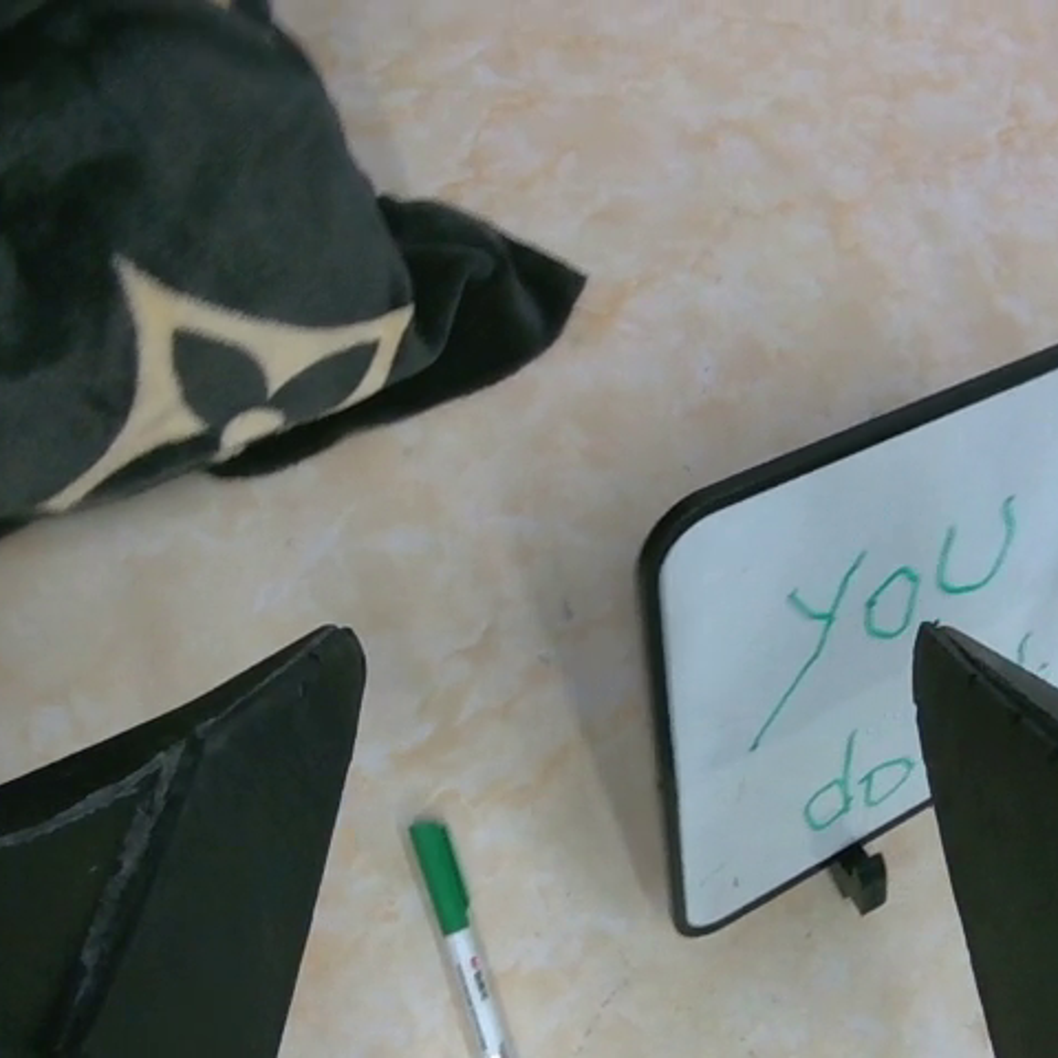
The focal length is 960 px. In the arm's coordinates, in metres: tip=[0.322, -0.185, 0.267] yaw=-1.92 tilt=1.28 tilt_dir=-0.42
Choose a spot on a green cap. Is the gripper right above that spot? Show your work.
Green cap: at (428, 832)
Where the gripper would land: (488, 823)
Error right in the image ≈ -0.024 m
Error up in the image ≈ -0.005 m
Image right, in the arm's axes = (cos(yaw), sin(yaw)) = (cos(-1.92), sin(-1.92)) = (-0.342, -0.940)
Image up, in the arm's axes = (-sin(yaw), cos(yaw)) = (0.940, -0.342)
Move = error right * image right + error up * image up = -0.024 * (-0.342, -0.940) + (-0.005) * (0.940, -0.342) = (0.004, 0.024) m
New position = tip + move = (0.322, -0.185) + (0.004, 0.024) = (0.326, -0.161) m
Length of the move = sqrt(0.004^2 + 0.024^2) = 0.024 m
Lined up (within 0.02 m)? 0.024 >= 0.02, so no
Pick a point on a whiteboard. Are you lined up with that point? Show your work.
Whiteboard: at (1030, 512)
Where the gripper would land: (488, 823)
Error right in the image ≈ 0.157 m
Error up in the image ≈ 0.086 m
Image right, in the arm's axes = (cos(yaw), sin(yaw)) = (cos(-1.92), sin(-1.92)) = (-0.342, -0.940)
Image up, in the arm's axes = (-sin(yaw), cos(yaw)) = (0.940, -0.342)
Move = error right * image right + error up * image up = 0.157 * (-0.342, -0.940) + 0.086 * (0.940, -0.342) = (0.027, -0.177) m
New position = tip + move = (0.322, -0.185) + (0.027, -0.177) = (0.349, -0.362) m
Length of the move = sqrt(0.027^2 + (-0.177)^2) = 0.179 m
Lined up (within 0.02 m)? 0.179 >= 0.02, so no
